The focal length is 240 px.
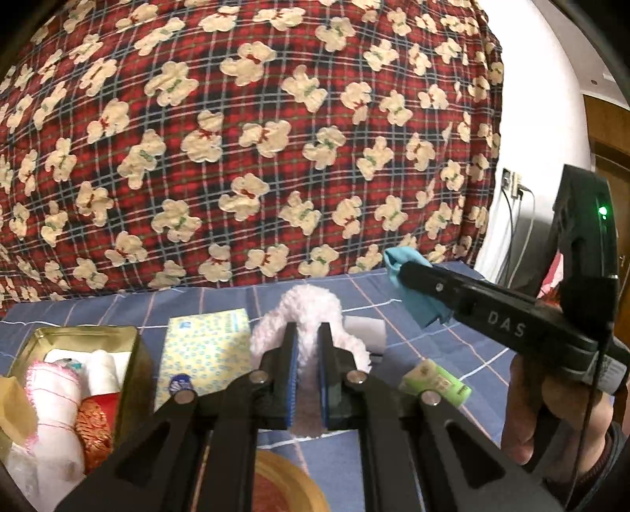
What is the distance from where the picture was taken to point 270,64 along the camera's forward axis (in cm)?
24.4

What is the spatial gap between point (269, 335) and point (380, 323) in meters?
0.210

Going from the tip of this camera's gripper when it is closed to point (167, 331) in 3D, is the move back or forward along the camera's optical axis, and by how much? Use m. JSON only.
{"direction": "forward", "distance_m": 0.083}

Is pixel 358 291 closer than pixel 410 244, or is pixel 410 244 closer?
pixel 358 291

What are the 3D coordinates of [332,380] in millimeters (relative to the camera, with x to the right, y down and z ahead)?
(8, 39, 78)

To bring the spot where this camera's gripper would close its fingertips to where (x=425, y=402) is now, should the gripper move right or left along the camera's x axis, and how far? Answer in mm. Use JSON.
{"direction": "right", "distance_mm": 38}

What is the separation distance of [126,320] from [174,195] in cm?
20.2

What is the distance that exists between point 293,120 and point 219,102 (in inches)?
4.44

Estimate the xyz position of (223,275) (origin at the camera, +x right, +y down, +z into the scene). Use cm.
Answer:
(-14.6, 1.1, 39.8)

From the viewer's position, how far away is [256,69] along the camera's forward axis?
0.243m

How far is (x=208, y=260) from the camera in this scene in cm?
37.0

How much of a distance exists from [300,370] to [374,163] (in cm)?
39.2

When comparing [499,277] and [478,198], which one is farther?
[499,277]

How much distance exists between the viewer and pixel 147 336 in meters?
0.266

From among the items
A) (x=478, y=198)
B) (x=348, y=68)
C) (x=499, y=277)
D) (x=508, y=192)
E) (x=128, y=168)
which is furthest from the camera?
(x=499, y=277)

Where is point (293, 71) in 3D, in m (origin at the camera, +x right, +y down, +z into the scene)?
(-0.021, -0.290, 0.264)

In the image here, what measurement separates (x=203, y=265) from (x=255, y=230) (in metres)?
0.104

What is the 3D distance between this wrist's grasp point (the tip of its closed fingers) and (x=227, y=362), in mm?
98

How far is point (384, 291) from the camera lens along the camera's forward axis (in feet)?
1.371

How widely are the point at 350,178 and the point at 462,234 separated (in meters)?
0.367

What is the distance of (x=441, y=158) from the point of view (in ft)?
1.381

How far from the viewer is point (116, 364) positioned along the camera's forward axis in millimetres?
203

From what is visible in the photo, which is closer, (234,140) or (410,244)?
(234,140)

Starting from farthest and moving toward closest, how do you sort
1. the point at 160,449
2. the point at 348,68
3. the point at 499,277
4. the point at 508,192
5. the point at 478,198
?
the point at 499,277, the point at 508,192, the point at 478,198, the point at 348,68, the point at 160,449

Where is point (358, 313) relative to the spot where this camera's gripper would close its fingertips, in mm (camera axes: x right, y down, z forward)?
(77, 32, 225)

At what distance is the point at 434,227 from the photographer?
0.495 metres

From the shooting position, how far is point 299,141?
0.325 meters
